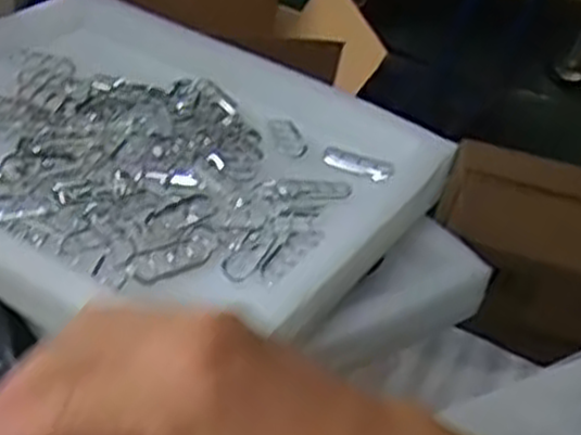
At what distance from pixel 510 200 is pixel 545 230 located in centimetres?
8.1

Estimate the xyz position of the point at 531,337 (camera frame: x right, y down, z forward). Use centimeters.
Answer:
(42.9, 21.6, 154.6)

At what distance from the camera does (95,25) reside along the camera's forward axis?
69.3 cm

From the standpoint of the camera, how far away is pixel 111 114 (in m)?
0.587

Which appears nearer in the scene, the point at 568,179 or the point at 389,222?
the point at 389,222

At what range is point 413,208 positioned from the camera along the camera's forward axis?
0.585m

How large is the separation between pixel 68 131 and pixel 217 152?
0.329ft

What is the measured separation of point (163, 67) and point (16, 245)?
0.255 meters

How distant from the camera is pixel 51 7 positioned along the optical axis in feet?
2.299

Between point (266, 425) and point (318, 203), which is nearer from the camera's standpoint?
point (266, 425)

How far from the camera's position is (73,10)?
698mm

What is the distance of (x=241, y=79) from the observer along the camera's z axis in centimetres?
66.0

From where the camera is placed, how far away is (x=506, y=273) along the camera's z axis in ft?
5.091

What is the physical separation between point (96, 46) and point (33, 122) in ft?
0.446

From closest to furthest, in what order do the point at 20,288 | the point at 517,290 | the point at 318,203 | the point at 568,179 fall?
the point at 20,288 < the point at 318,203 < the point at 517,290 < the point at 568,179

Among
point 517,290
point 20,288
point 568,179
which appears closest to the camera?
point 20,288

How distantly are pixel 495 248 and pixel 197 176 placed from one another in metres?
1.087

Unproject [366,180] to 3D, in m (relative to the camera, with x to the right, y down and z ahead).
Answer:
(0.051, -0.025, 0.591)

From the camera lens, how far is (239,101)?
651mm

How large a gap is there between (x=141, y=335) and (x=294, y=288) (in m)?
0.211

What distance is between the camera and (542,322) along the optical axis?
1555mm

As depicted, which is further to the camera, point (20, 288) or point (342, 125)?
point (342, 125)

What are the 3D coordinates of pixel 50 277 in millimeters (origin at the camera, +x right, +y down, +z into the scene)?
(-129, 32, 452)
